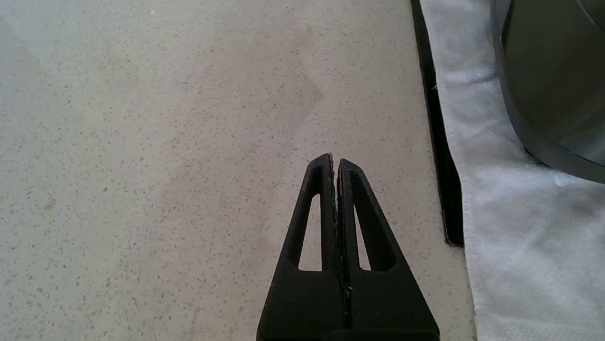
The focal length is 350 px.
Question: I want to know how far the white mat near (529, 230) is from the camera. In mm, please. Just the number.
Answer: 313

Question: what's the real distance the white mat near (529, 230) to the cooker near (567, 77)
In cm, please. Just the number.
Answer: 13.4

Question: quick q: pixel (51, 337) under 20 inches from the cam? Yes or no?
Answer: yes

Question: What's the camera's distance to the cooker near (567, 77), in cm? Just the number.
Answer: 28.0

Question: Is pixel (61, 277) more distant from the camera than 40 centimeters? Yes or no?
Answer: no

